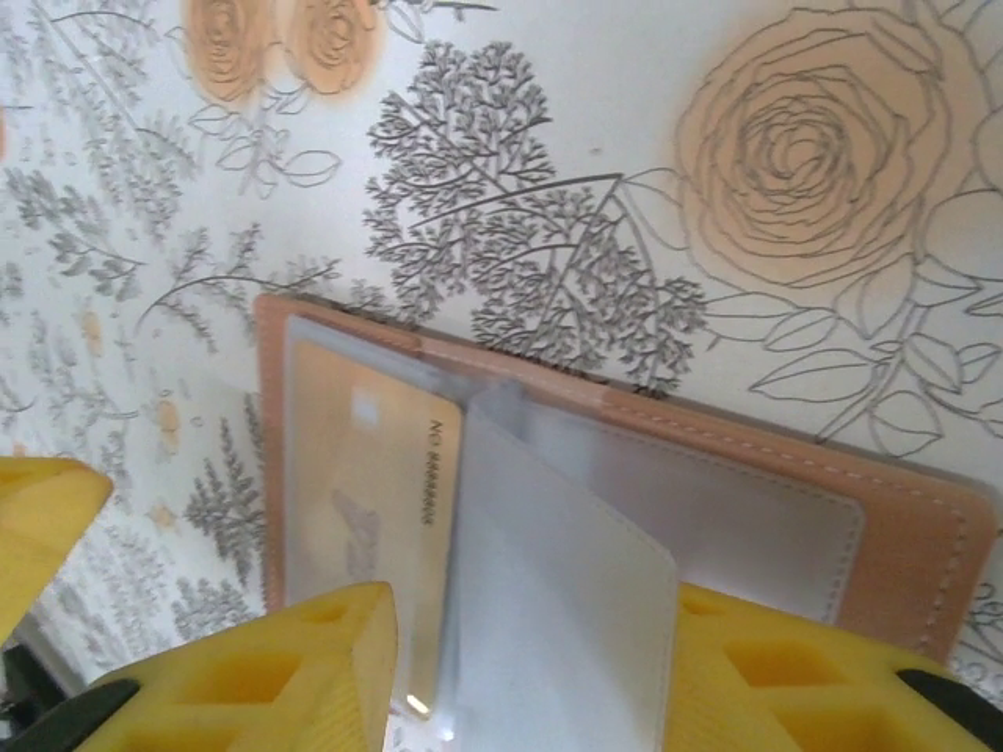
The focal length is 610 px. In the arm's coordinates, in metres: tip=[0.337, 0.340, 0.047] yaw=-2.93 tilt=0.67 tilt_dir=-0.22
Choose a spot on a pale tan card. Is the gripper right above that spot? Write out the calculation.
Pale tan card: at (373, 439)
Spot straight below the gripper: (560, 571)
Error right in the picture ≈ -0.061 m
Error up in the picture ≈ 0.011 m
Picture right, in the arm's axes = (cos(yaw), sin(yaw)) = (cos(-2.93), sin(-2.93)) = (-0.978, -0.210)
Picture up, in the arm's axes = (-sin(yaw), cos(yaw)) = (0.210, -0.978)
Move = error right × picture right + error up × picture up = -0.061 × (-0.978, -0.210) + 0.011 × (0.210, -0.978) = (0.062, 0.002) m
Goal = tip + move = (0.337, 0.340) + (0.062, 0.002) = (0.399, 0.342) m
Length of the move = √(0.062² + 0.002²) = 0.062 m
Lined up (within 0.02 m)? 0.062 ≥ 0.02, so no
